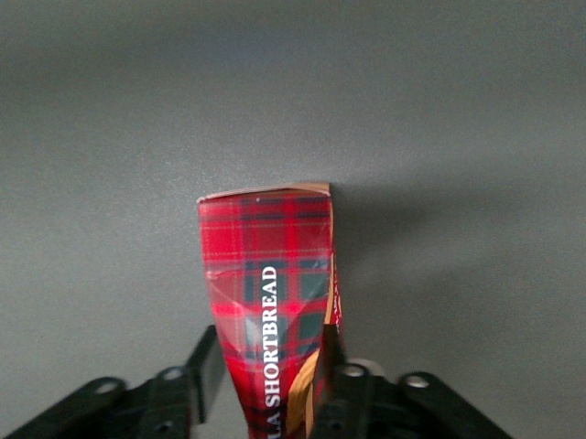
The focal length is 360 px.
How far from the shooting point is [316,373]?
0.436 feet

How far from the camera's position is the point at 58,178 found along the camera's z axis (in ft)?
0.71

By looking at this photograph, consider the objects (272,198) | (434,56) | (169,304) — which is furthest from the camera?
(169,304)

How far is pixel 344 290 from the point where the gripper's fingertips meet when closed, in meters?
0.07

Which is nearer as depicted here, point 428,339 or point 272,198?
point 272,198

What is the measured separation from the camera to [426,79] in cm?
19.9

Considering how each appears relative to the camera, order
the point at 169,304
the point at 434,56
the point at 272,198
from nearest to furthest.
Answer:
the point at 272,198 < the point at 434,56 < the point at 169,304

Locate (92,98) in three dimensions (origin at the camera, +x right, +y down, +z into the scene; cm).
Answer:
(-12.1, -7.5, 21.0)

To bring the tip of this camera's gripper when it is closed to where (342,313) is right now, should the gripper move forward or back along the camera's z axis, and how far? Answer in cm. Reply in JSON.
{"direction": "forward", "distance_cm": 4.9}

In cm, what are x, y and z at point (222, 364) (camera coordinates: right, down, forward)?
(-3.2, 6.1, 15.4)

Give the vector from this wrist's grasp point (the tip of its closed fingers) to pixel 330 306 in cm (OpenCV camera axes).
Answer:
(2.6, -2.0, -2.3)

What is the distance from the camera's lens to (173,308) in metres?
0.22

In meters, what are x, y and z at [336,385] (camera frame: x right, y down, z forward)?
(0.012, 0.049, 0.107)

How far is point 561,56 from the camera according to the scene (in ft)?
0.64

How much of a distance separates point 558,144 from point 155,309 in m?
0.26

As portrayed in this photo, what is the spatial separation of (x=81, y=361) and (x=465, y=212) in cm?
25.3

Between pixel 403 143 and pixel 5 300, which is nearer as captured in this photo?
pixel 403 143

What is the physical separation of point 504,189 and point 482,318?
3.01 inches

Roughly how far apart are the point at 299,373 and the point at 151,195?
0.459ft

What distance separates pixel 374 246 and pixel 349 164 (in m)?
0.05

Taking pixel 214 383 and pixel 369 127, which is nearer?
pixel 214 383

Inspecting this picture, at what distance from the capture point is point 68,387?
227mm

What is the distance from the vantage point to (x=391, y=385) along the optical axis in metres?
0.11

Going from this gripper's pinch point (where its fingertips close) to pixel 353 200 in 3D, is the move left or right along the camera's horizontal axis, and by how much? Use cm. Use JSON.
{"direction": "right", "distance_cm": 4.6}

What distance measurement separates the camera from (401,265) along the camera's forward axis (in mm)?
208

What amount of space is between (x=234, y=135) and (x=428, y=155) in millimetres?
112

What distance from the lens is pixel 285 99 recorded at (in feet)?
0.67
